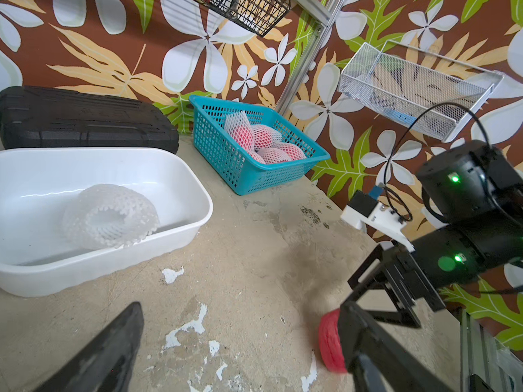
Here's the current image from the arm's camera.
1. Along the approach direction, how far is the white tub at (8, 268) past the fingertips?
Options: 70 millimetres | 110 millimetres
70 millimetres
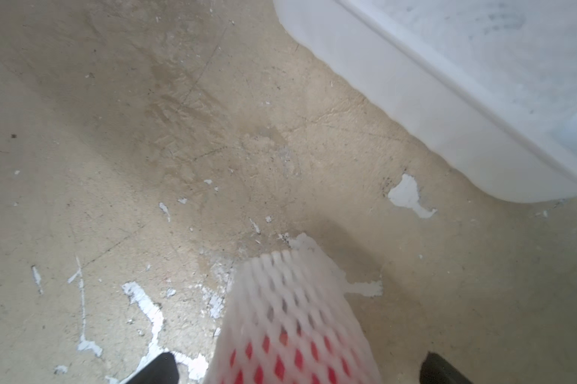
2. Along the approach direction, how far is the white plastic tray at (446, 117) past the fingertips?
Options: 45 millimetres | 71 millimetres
71 millimetres
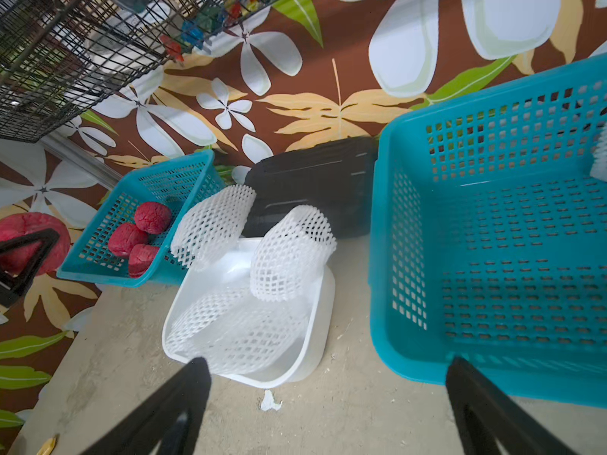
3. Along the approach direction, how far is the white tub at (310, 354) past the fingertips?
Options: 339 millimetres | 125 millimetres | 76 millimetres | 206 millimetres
125 millimetres
